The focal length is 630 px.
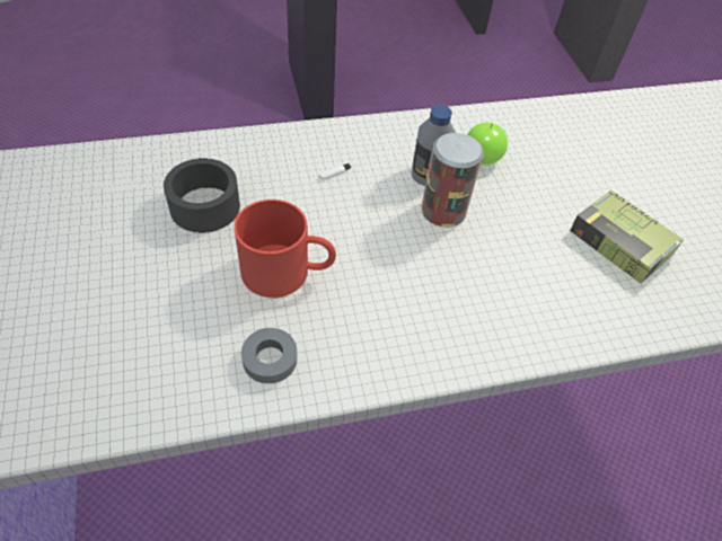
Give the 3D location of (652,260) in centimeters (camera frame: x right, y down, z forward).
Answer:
(38.5, -1.3, 82.8)

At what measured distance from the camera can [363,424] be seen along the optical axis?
1602 mm

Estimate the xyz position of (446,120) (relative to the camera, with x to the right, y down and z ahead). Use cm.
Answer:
(11.6, -20.5, 85.5)

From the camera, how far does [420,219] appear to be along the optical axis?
896mm

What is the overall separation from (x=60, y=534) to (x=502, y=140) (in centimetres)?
118.2

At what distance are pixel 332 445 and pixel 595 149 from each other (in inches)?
37.39

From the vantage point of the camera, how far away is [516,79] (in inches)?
100.70

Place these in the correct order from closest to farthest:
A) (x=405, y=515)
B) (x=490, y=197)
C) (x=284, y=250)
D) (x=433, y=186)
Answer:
(x=284, y=250) → (x=433, y=186) → (x=490, y=197) → (x=405, y=515)

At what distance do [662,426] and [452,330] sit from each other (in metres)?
1.149

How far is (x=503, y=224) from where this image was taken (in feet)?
2.949

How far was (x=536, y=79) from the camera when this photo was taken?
2.566 meters

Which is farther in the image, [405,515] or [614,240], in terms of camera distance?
[405,515]

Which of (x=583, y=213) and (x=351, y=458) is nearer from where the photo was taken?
(x=583, y=213)

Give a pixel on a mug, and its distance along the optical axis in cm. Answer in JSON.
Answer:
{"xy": [275, 234], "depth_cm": 82.9}

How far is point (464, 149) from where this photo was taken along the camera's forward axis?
809 mm

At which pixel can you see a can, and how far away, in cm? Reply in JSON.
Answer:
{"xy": [451, 179], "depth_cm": 81.1}

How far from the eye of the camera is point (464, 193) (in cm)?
83.4

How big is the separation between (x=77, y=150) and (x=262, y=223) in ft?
1.138

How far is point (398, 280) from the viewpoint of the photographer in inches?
32.54
